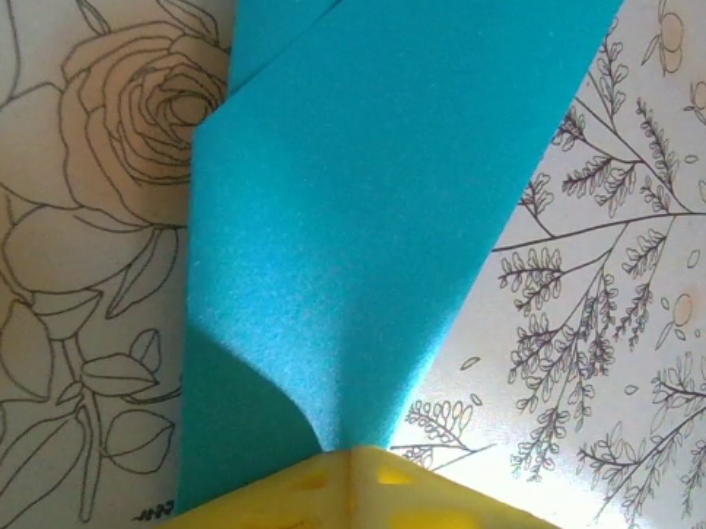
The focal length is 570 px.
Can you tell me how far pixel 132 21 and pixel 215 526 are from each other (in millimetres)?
63

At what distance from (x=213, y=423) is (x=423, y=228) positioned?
0.140ft

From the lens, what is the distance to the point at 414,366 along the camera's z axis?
0.10 meters

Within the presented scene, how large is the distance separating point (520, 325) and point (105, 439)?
0.261 ft

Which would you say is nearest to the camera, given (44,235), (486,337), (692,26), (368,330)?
(44,235)

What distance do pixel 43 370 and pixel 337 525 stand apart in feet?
0.13

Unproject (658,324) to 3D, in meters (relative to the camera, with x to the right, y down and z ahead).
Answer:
(0.078, 0.015, 0.146)

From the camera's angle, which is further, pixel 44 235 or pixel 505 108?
pixel 505 108

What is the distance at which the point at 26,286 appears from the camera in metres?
0.07

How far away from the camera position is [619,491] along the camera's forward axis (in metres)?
0.14

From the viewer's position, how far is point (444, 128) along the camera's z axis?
3.48 inches

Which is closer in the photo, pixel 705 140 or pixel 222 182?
pixel 222 182

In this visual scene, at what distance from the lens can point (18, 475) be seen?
0.222ft

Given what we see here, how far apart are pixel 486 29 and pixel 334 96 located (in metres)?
0.03

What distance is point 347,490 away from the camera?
0.249 ft

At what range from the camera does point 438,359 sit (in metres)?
0.10

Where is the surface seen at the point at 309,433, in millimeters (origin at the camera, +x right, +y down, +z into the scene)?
(-6, 25, 85)

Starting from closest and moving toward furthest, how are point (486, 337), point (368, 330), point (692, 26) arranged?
point (368, 330) → point (486, 337) → point (692, 26)

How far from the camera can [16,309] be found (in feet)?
0.22

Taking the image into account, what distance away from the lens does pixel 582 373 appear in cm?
13.0

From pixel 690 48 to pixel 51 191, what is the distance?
14.6cm

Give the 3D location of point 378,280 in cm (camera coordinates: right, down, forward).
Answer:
(0.4, 0.2, 8.7)
